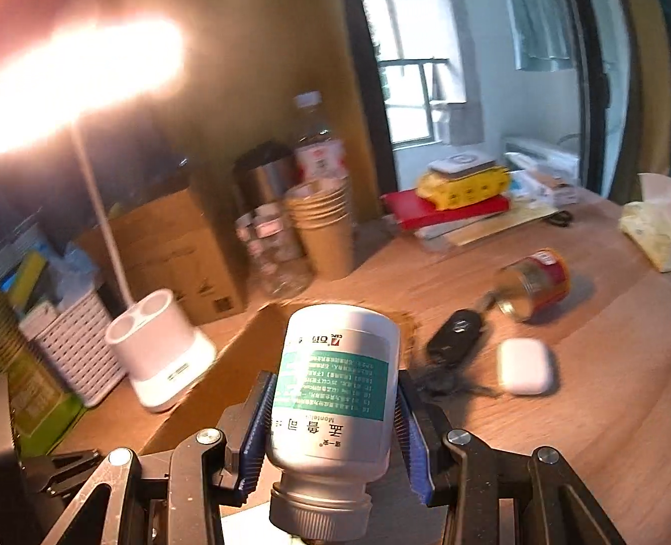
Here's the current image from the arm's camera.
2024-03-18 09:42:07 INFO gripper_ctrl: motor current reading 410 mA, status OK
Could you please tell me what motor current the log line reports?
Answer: The log line reports a motor current of 410 mA.
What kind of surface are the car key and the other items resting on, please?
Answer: They are resting on a brown table with a wood-grain look.
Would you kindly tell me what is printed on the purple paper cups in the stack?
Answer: The stacked cups are brown, not purple.
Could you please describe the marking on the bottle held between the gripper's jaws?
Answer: It has a white label with a teal-green band and printed text that appears upside down.
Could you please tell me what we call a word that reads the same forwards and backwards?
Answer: A palindrome.
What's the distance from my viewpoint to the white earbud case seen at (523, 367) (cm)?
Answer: 19.9 cm
